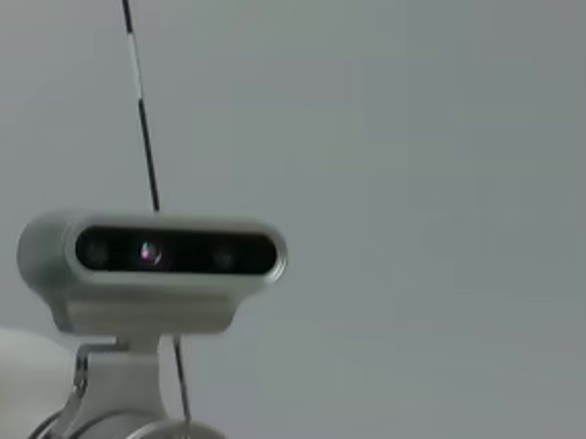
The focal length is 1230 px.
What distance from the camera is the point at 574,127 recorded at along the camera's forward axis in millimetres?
891

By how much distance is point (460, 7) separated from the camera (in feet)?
2.858

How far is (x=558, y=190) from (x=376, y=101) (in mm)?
150

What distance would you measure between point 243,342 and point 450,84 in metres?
0.232

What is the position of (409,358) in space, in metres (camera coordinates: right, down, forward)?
(0.082, 0.098, 0.873)

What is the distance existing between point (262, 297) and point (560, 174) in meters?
0.234

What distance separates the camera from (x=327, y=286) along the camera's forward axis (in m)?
0.861

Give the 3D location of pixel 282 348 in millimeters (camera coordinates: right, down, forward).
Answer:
(-7, 89, 858)

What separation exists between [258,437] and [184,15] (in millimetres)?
293

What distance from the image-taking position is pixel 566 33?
0.887 m

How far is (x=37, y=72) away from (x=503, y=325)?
369mm

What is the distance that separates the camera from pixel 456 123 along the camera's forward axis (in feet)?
2.865

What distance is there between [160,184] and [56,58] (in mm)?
108

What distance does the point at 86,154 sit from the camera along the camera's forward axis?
0.828m

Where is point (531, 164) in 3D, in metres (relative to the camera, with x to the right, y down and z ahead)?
(0.172, -0.040, 0.885)

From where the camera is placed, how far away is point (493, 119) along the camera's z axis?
34.59 inches

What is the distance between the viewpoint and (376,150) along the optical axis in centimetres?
86.4

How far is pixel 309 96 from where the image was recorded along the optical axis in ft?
2.800
